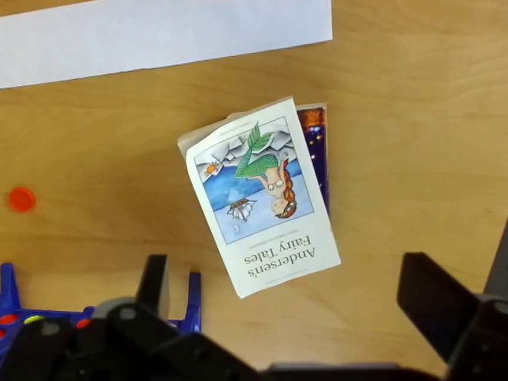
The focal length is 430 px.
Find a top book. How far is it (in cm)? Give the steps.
Location: (261, 198)
Opposite edges: (206, 218), (317, 179)
Size in the image = √((317 − 206)² + (218 − 179)²) = 118 px
Real size ≈ 12.6 cm
Distance = focal length × real size / size in the image = 430 × 12.6 / 118 = 45.9 cm
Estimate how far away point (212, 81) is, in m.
0.48
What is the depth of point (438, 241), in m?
0.53
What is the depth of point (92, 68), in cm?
49.2
